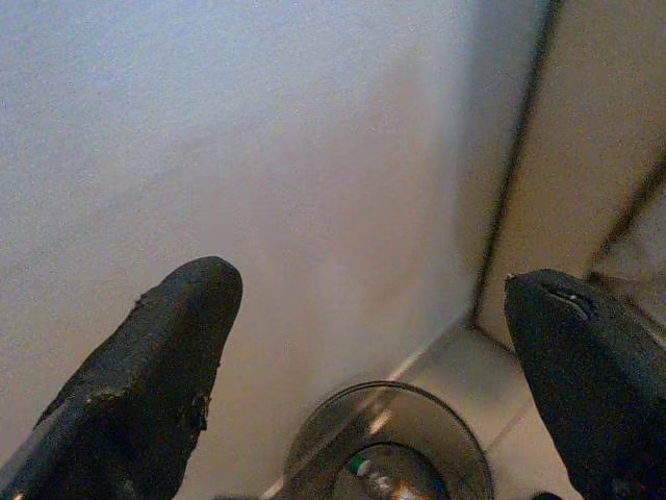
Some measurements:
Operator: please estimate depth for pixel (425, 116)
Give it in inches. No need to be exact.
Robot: 14
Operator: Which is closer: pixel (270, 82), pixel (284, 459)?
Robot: pixel (270, 82)
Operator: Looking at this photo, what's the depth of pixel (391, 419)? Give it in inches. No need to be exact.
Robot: 27
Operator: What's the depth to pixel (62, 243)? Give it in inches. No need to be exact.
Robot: 8
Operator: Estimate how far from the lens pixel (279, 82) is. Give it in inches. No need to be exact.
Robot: 9
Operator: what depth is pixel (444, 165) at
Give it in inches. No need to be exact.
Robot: 17
